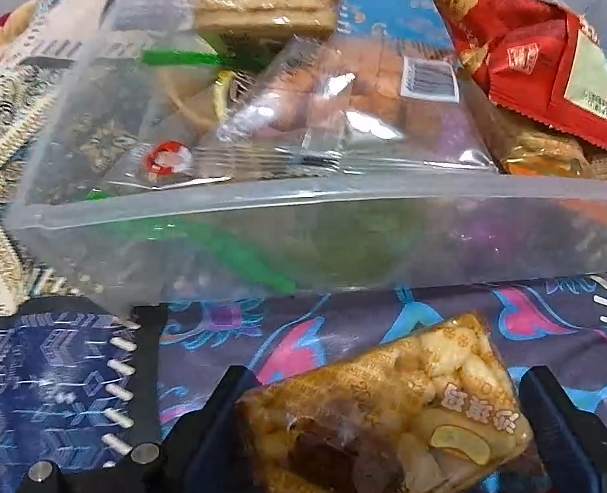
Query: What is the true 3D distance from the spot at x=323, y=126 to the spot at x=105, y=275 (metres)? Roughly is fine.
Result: About 0.08m
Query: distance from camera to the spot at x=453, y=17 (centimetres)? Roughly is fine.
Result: About 15cm
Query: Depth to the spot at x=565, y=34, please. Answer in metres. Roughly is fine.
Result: About 0.11m
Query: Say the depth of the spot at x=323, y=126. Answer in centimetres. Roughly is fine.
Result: About 11cm
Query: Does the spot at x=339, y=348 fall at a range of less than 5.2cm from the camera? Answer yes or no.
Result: No
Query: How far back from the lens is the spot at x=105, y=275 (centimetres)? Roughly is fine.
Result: About 12cm
